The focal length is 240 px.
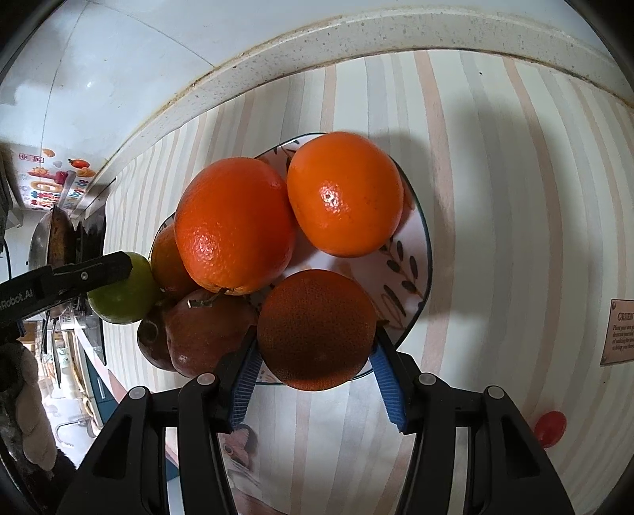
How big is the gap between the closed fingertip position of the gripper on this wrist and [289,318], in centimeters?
3.9

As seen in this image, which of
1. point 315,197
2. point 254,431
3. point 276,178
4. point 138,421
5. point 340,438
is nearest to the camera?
point 138,421

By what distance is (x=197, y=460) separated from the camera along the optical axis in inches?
1.54

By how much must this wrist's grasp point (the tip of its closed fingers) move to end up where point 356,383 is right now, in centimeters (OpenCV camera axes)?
(2.6, 4.1, 2.3)

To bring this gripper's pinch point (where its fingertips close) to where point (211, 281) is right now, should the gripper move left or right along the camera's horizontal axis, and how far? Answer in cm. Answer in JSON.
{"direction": "left", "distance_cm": 5.4}

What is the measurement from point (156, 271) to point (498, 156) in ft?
0.847

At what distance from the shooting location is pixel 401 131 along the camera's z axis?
145 mm

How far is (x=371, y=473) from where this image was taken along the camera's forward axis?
14.0 centimetres

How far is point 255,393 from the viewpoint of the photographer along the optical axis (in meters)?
0.189

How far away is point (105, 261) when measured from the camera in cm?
11.6

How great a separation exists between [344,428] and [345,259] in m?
0.124

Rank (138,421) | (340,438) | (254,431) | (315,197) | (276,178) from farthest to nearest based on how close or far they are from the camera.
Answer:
(254,431) → (340,438) → (276,178) → (315,197) → (138,421)

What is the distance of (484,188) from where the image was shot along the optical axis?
0.397ft

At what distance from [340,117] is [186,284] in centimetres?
17.5

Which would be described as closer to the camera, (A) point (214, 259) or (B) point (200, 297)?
(A) point (214, 259)

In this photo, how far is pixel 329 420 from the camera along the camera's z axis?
0.159 m

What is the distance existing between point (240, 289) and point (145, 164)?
1.217 ft

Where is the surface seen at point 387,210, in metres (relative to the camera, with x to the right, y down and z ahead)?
(0.031, -0.025, 0.100)

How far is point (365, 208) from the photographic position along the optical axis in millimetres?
97

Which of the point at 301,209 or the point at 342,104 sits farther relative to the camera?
the point at 342,104

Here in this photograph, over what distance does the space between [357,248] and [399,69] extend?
0.167 metres

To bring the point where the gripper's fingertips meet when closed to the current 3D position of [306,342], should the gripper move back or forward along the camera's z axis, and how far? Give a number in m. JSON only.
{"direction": "back", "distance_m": 0.037}

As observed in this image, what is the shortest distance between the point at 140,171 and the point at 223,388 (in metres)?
0.434

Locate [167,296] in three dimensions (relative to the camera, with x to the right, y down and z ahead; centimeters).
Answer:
(-11.9, 2.2, 17.0)

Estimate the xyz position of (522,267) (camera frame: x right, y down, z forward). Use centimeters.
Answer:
(12.5, -0.1, 10.9)

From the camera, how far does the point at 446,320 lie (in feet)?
0.426

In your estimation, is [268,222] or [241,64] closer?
[268,222]
